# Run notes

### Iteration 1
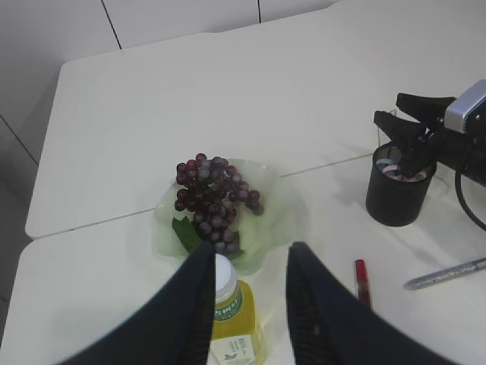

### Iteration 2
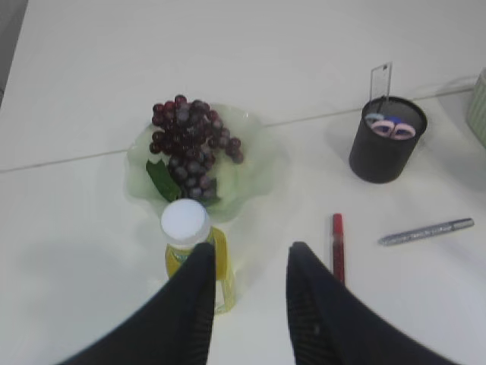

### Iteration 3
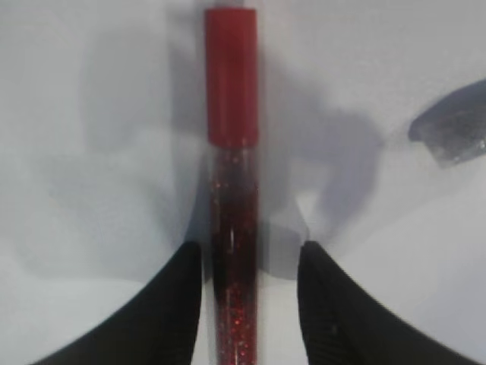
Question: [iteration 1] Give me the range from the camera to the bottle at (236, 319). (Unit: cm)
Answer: That's 36.3 cm.

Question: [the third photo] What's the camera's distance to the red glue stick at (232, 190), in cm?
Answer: The depth is 10.6 cm.

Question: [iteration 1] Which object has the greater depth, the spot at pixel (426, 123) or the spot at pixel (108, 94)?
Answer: The more distant is the spot at pixel (108, 94).

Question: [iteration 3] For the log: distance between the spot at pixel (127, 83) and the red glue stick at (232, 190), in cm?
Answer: The distance is about 4.0 cm.

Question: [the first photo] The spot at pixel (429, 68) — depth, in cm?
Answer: It's 82.2 cm away.

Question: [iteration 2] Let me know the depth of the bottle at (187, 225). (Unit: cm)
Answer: That's 30.4 cm.

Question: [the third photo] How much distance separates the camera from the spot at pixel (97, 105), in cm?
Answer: Maybe 10.0 cm.

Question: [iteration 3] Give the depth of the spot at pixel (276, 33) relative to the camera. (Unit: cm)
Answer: About 9.8 cm.

